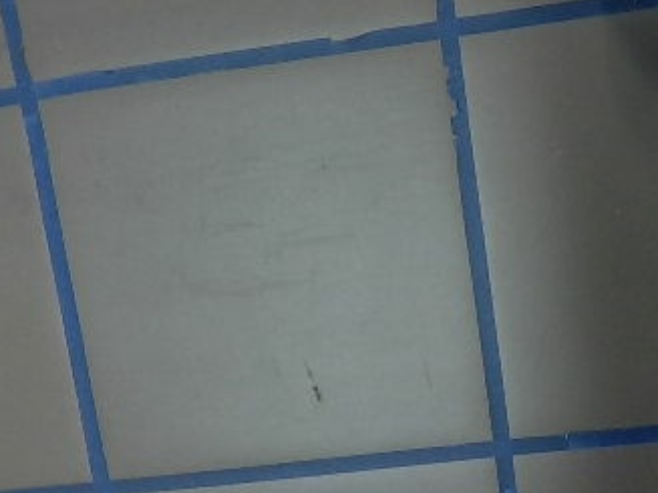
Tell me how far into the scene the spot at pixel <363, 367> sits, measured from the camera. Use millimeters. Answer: 541 millimeters
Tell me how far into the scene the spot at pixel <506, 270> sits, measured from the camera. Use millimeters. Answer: 515 millimeters
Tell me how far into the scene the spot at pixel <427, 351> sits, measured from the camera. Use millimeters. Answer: 533 millimeters
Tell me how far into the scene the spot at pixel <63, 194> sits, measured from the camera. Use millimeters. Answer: 551 millimeters
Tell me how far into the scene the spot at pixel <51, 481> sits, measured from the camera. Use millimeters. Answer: 591 millimeters
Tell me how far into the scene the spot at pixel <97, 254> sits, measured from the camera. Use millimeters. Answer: 555 millimeters
